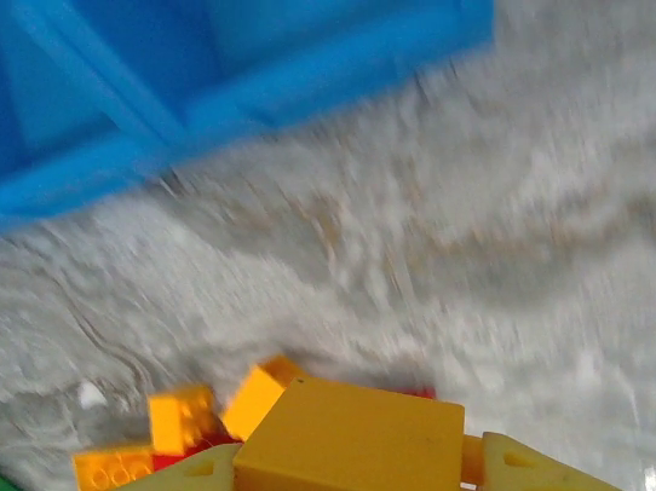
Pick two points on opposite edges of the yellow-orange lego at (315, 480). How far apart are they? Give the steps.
Physical span: about 3.7 cm
Opposite edges: (235, 480), (459, 480)
Span in the image = 459 - 235 = 224 px
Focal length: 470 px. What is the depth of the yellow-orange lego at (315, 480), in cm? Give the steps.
Depth = focal length * physical span / span in the image = 470 * 3.7 / 224 = 7.8 cm
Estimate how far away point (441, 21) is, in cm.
18.3
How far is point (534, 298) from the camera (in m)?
0.23
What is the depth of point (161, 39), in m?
0.23
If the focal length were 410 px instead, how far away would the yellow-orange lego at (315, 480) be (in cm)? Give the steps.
Depth = focal length * physical span / span in the image = 410 * 3.7 / 224 = 6.8 cm
